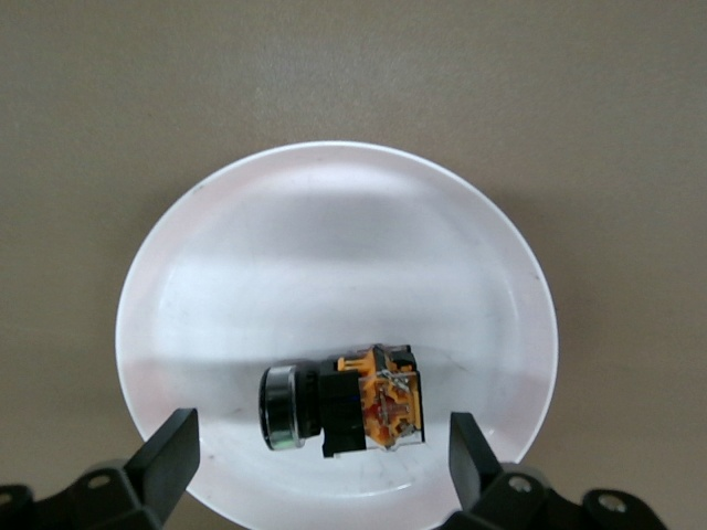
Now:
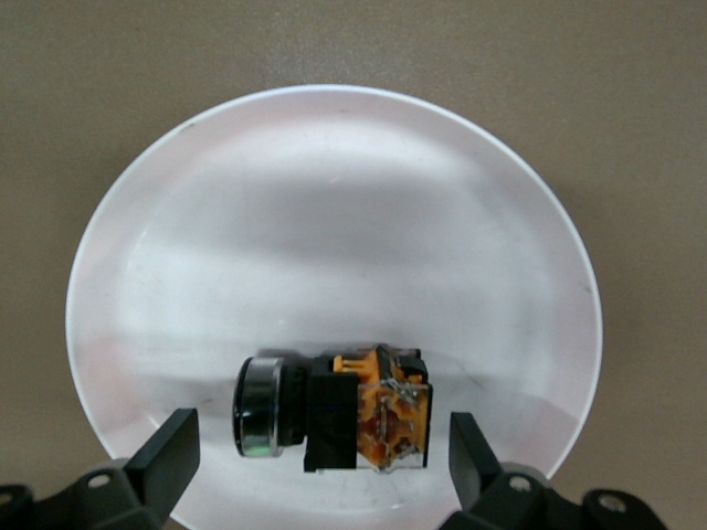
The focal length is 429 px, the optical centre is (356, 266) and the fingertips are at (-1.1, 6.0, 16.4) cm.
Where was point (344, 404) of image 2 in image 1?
[350, 396]
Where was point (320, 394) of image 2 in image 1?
[330, 390]
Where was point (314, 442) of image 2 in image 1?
[329, 431]
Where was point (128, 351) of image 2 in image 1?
[168, 375]
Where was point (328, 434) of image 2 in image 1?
[340, 423]
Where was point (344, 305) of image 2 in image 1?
[341, 315]
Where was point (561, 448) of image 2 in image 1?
[538, 416]
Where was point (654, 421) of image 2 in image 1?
[617, 382]
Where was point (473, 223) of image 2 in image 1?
[438, 234]
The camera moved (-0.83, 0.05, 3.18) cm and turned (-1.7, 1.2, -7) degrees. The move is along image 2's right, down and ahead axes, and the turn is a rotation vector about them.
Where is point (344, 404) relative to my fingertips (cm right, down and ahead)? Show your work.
Same point in image 1: (350, 396)
Lens distortion: small
Corrected for the turn = (350, 396) rotated by (1.7, -1.2, 7) degrees = (326, 380)
Disparity in y = 380 - 404 = -24 px
Pixels from centre = 380 - 266 = 114 px
Depth = (focal length · move down - pixels from centre · move ahead) / disparity = (429 · 0.05 - 114 · 3.18) / (-24) = (21.45 - 362.52) / (-24) = -341.07 / (-24) = 14.2 cm
Right of the camera = (x - centre x) · depth / focal length = (344 - 356) · 14.2 / 429 = -0.4 cm
Down from the camera = (y - centre y) · depth / focal length = (404 - 266) · 14.2 / 429 = 4.6 cm
Offset = (right, down, depth) - fingertips = (-0.4, 4.6, 14.2) - (-1.1, 6.0, 16.4) = (0.7, -1.4, -2.2) cm
Would the fingertips close on that exact spot? maybe
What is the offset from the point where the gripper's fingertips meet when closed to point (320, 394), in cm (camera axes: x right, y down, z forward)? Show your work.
Same point in image 1: (330, 390)
Lens distortion: small
Corrected for the turn = (330, 390) rotated by (1.7, -1.2, 7) degrees = (307, 372)
Disparity in y = 372 - 394 = -22 px
Pixels from centre = 372 - 266 = 106 px
Depth = (focal length · move down - pixels from centre · move ahead) / disparity = (429 · 0.05 - 106 · 3.18) / (-22) = (21.45 - 337.08) / (-22) = -315.63 / (-22) = 14.3 cm
Right of the camera = (x - centre x) · depth / focal length = (320 - 356) · 14.3 / 429 = -1.2 cm
Down from the camera = (y - centre y) · depth / focal length = (394 - 266) · 14.3 / 429 = 4.3 cm
Offset = (right, down, depth) - fingertips = (-1.2, 4.3, 14.3) - (-1.1, 6.0, 16.4) = (-0.1, -1.7, -2.1) cm
Would the fingertips close on that exact spot? no
